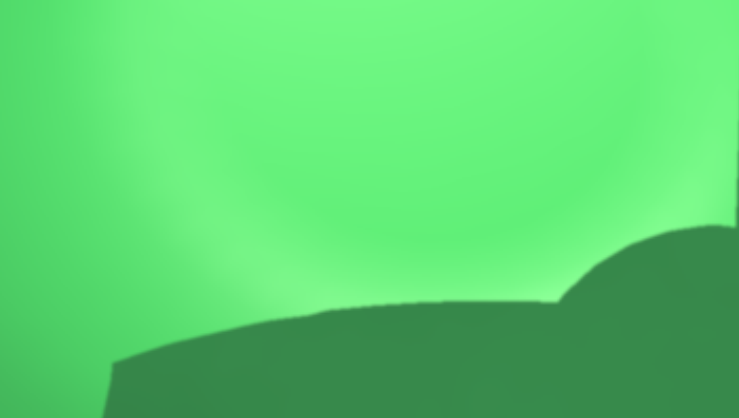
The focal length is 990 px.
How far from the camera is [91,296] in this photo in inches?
5.20

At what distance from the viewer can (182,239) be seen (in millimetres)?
134

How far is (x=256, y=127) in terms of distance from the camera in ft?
0.415

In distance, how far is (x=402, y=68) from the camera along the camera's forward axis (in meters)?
0.120

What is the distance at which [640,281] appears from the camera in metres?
0.128

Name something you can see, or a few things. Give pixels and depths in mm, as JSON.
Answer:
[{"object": "bowl", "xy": [383, 68], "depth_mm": 120}]
